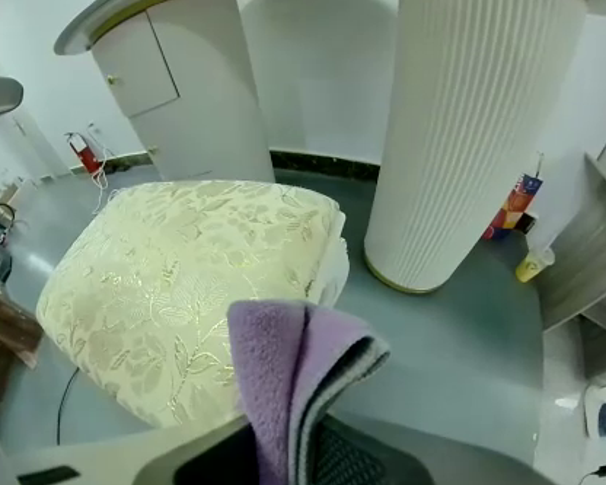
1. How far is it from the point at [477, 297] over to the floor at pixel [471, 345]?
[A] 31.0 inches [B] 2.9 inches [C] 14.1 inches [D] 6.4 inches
[D]
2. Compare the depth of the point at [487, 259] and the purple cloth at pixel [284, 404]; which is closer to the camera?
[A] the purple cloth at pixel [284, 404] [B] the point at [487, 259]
[A]
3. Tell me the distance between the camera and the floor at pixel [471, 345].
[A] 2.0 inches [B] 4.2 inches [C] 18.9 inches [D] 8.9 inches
[C]
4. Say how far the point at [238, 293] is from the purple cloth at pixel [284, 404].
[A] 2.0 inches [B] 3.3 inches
[B]
